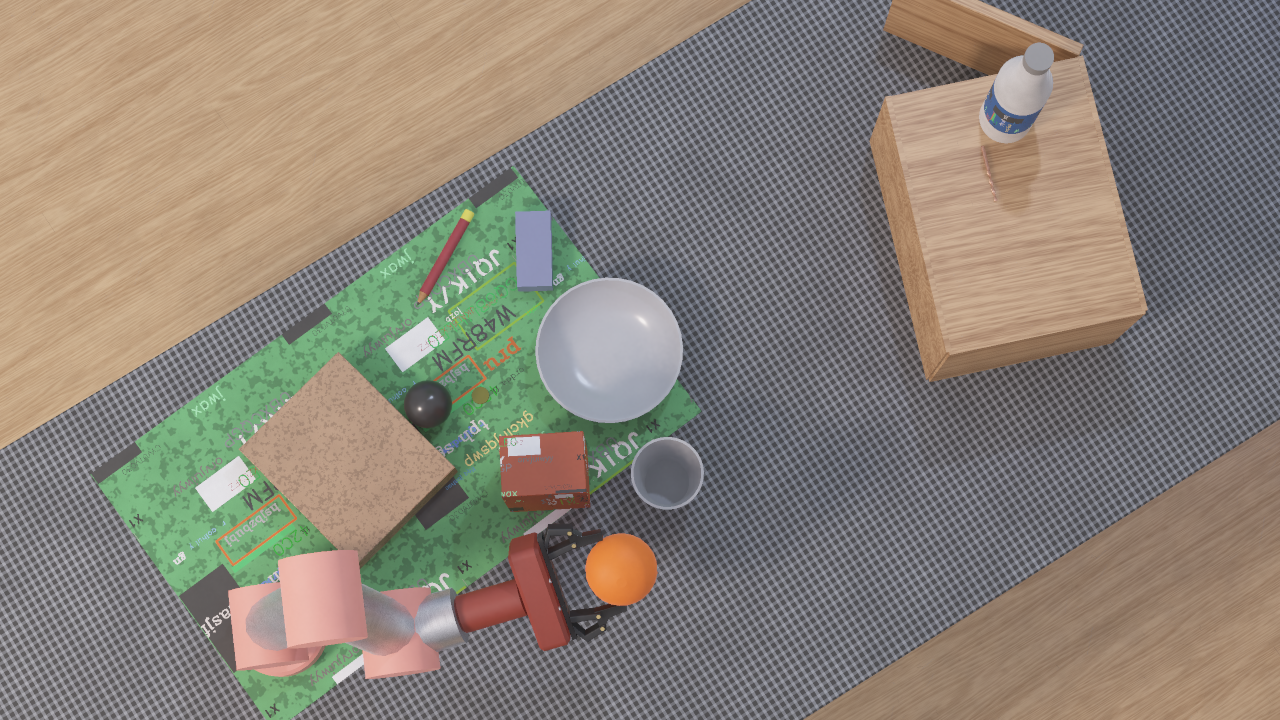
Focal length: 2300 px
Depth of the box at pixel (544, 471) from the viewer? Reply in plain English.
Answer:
That's 2.55 meters.
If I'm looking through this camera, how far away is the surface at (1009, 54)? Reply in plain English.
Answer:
Approximately 2.70 meters.
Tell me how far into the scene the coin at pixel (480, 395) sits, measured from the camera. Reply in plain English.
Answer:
Somewhere near 2.73 meters.
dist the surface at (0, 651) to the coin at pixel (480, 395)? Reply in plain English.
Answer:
0.63 meters
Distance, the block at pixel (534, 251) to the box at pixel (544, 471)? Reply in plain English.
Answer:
approx 0.31 meters
